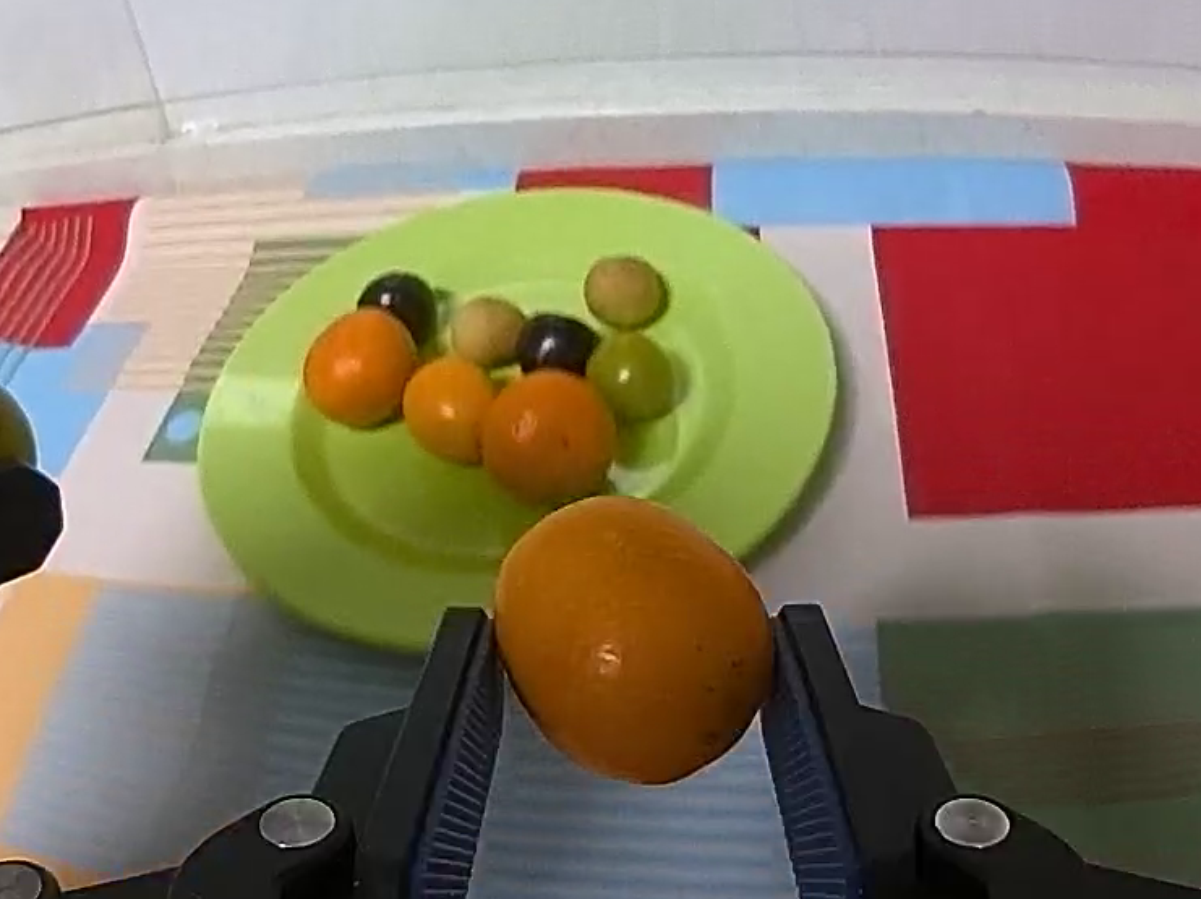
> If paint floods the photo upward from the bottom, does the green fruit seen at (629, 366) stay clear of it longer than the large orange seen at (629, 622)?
Yes
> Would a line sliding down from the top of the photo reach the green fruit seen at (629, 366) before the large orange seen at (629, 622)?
Yes
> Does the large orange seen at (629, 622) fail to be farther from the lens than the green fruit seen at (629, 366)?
Yes
